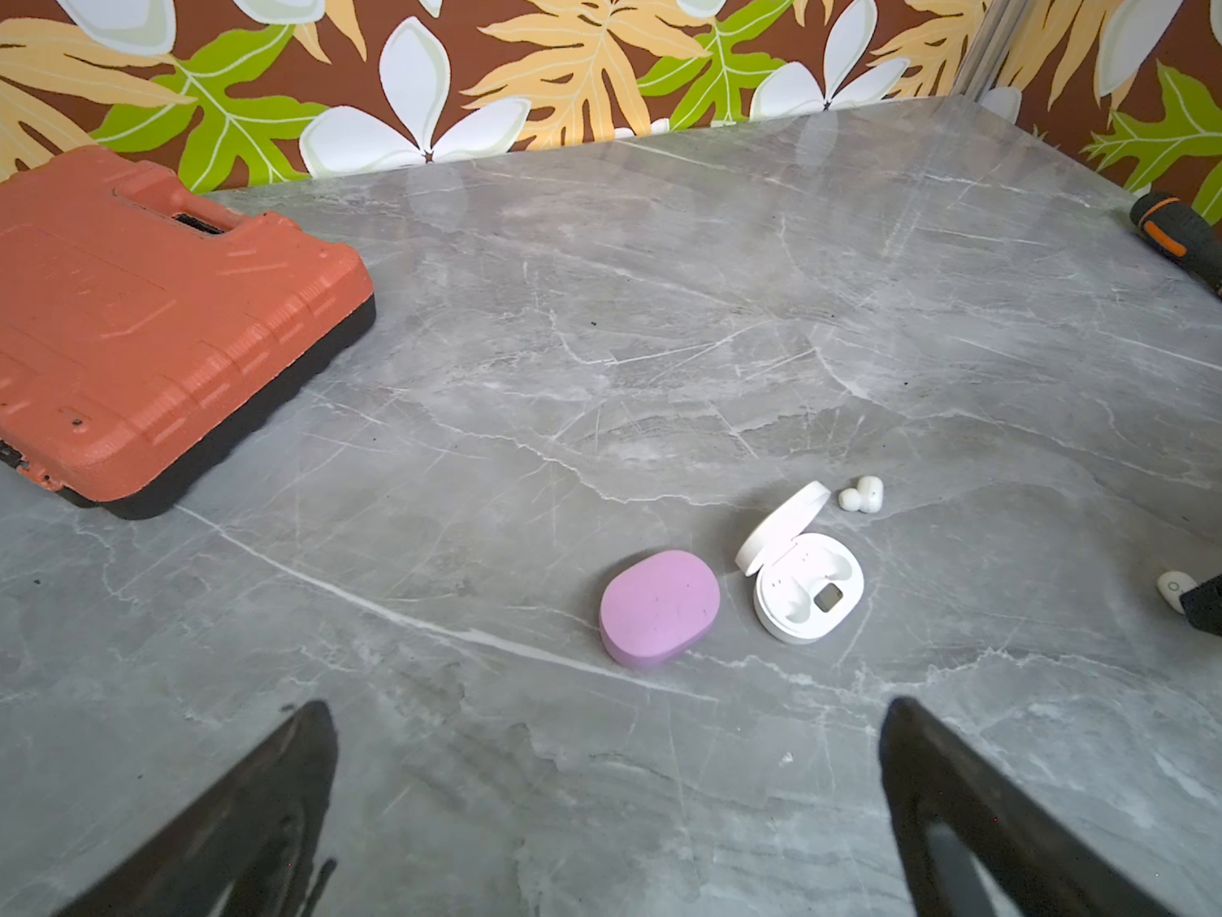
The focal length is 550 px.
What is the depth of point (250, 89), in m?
0.480
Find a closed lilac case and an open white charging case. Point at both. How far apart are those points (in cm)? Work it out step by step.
Closed lilac case: at (660, 609), depth: about 25.1 cm
Open white charging case: at (808, 588), depth: about 26.9 cm
Offset across the image: about 7.5 cm
Depth offset = 26.9 - 25.1 = 1.8 cm
Straight-line distance = sqrt(offset across the image^2 + depth offset^2) = sqrt(7.5^2 + 1.8^2) = 7.7 cm
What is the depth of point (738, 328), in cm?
41.3
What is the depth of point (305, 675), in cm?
25.0
